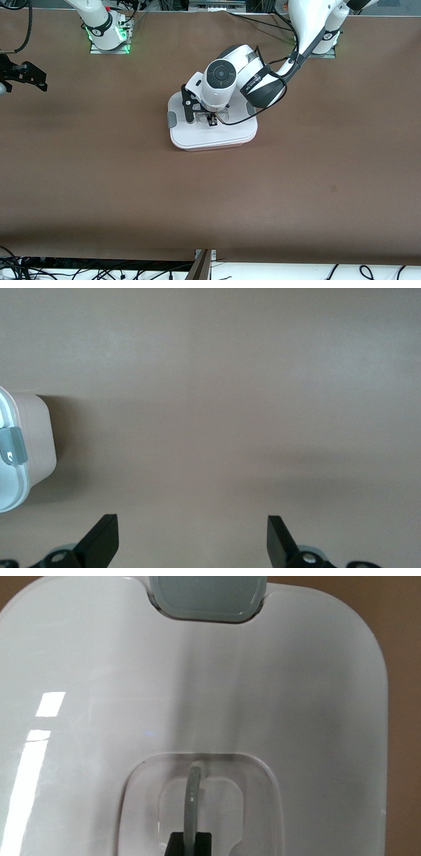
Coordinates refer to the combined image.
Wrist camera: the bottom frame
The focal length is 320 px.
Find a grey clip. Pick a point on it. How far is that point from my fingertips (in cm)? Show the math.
Where the fingertips would meet: pixel (189, 852), depth ~ 16.4 cm
Grey clip: pixel (206, 592), depth ~ 17.9 cm
Ahead = object depth - fingertip depth = 17.9 - 16.4 = 1.5 cm
Right of the fingertips ~ 0.9 cm
Down from the fingertips ~ -14.1 cm
Distance = sqrt(ahead**2 + right**2 + down**2) = sqrt(1.5**2 + 0.9**2 + (-14.1)**2) = 14.2 cm
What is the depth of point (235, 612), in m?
0.19
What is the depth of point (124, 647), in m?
0.18
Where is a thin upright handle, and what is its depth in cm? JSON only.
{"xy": [191, 795], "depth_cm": 17.6}
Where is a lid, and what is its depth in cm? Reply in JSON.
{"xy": [289, 696], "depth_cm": 19.9}
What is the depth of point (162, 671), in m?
0.19
